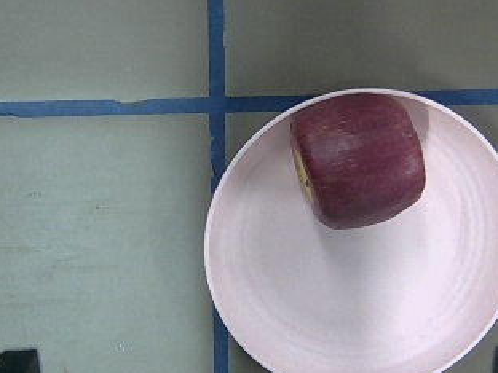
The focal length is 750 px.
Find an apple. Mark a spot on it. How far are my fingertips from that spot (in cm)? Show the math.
Where the fingertips would meet: pixel (264, 366), depth ≈ 15.9 cm
Apple: pixel (355, 144), depth ≈ 39.8 cm
Forward = object depth − fingertip depth = 39.8 − 15.9 = 23.9 cm
Right of the fingertips ≈ 6.5 cm
Down from the fingertips ≈ -6.1 cm
Distance = √(forward² + right² + down²) = √(23.9² + 6.5² + (-6.1)²) = 25.5 cm
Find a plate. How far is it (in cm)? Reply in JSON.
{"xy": [363, 311], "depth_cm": 49.6}
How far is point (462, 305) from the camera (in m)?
0.490
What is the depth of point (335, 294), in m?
0.492
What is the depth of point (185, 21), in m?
0.458
